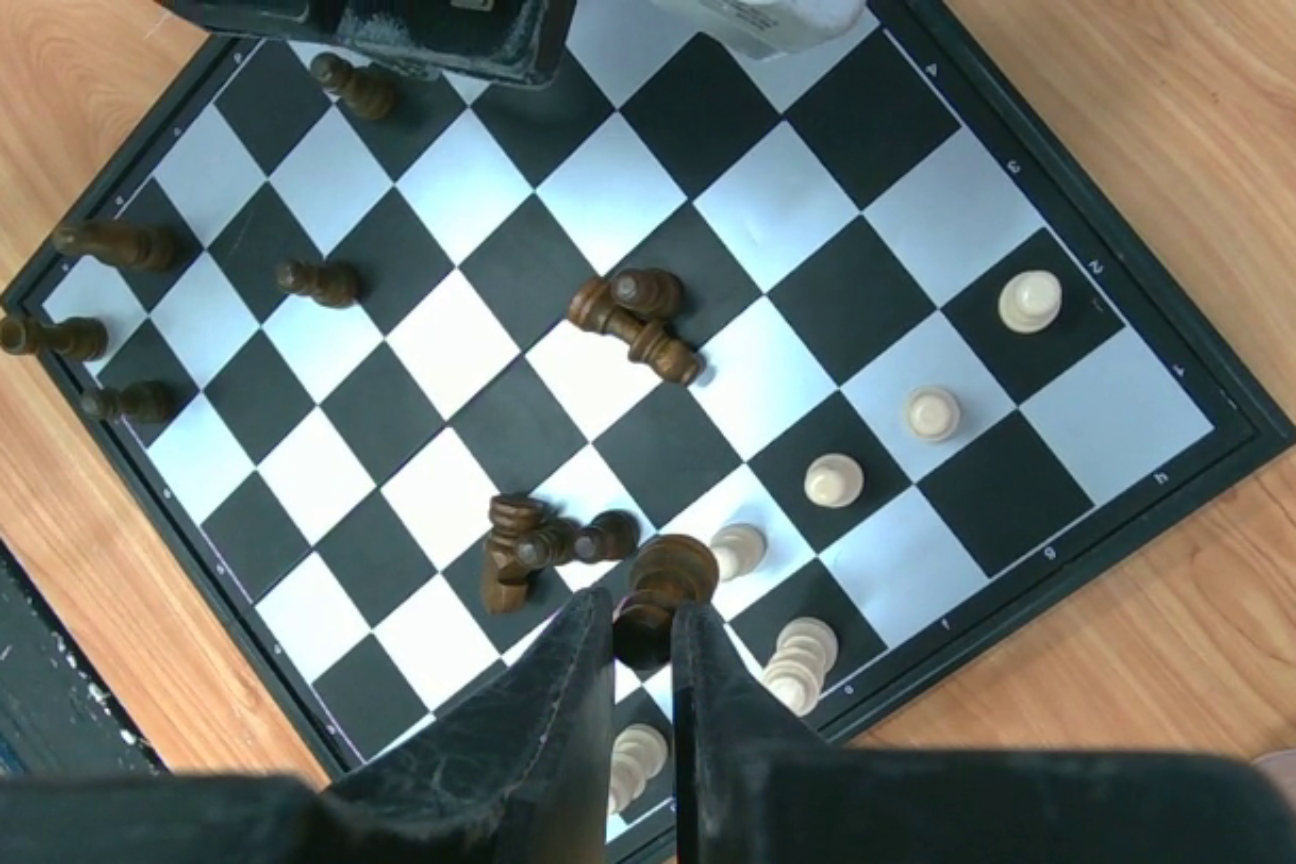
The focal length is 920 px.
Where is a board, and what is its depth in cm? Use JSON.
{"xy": [843, 179], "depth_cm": 26.1}
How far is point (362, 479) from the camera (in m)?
0.315
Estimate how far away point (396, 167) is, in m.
0.298
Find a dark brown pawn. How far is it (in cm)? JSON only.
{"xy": [71, 339], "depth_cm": 32.9}
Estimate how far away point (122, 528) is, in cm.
37.3
